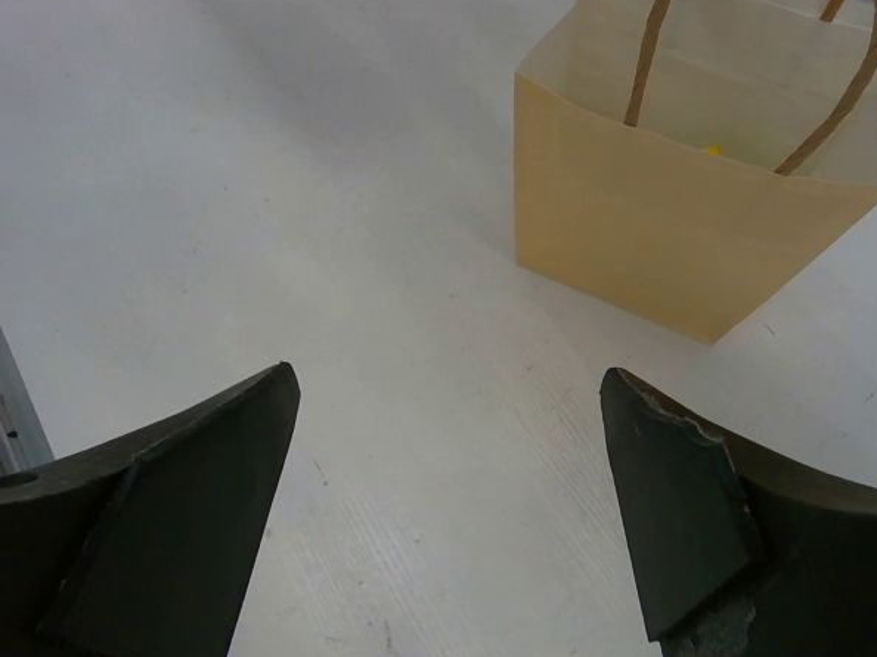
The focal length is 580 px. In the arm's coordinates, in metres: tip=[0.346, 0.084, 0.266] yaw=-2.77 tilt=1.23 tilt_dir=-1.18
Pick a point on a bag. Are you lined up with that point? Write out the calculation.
Bag: pixel (684, 235)
Where the gripper would land if it went straight down: (481, 468)
Offset right in the image ≈ 0.102 m
Offset up in the image ≈ 0.097 m
Image right, in the arm's axes = (cos(yaw), sin(yaw)) = (cos(-2.77), sin(-2.77)) = (-0.932, -0.363)
Image up, in the arm's axes = (-sin(yaw), cos(yaw)) = (0.363, -0.932)
Move = offset right × image right + offset up × image up = 0.102 × (-0.932, -0.363) + 0.097 × (0.363, -0.932) = (-0.060, -0.127) m
Target = tip + move = (0.346, 0.084) + (-0.060, -0.127) = (0.286, -0.043) m
Distance to move = √((-0.060)² + (-0.127)²) = 0.140 m
Lined up (within 0.02 m)? 0.140 ≥ 0.02, so no
